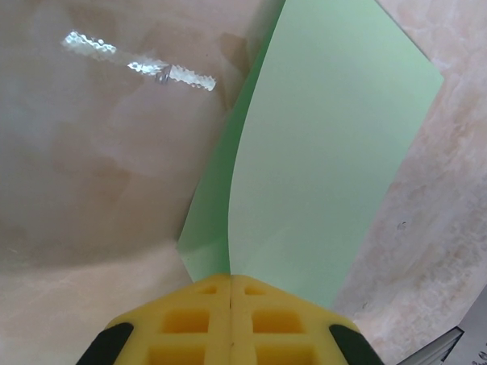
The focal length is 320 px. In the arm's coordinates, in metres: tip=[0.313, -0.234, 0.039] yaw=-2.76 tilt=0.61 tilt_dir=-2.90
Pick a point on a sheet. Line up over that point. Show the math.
Sheet: pixel (322, 155)
Going straight down, the gripper lands at: (202, 256)
Offset right in the picture ≈ 0.054 m
Offset up in the picture ≈ 0.021 m
Picture right, in the arm's axes = (cos(yaw), sin(yaw)) = (cos(-2.76), sin(-2.76)) = (-0.928, -0.372)
Picture up, in the arm's axes = (-sin(yaw), cos(yaw)) = (0.372, -0.928)
Move = offset right · picture right + offset up · picture up = 0.054 · (-0.928, -0.372) + 0.021 · (0.372, -0.928) = (-0.042, -0.040) m
Goal = tip + move = (0.313, -0.234) + (-0.042, -0.040) = (0.271, -0.274) m
Distance to move = √((-0.042)² + (-0.040)²) = 0.058 m
Lined up to begin with (within 0.02 m)? 0.058 ≥ 0.02, so no
